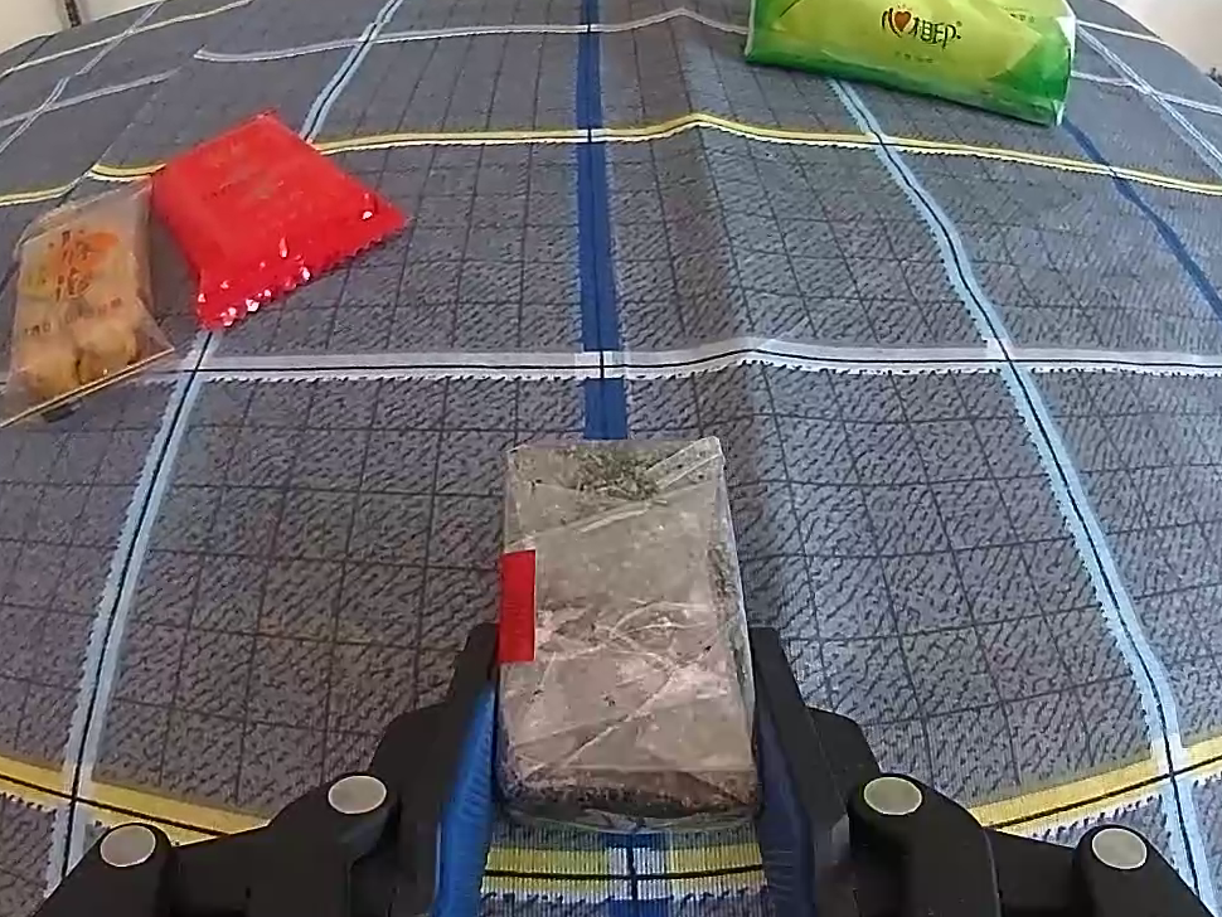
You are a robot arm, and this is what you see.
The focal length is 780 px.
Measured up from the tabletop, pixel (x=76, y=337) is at 1.6 cm.
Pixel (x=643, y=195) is 0.0 cm above the tabletop.
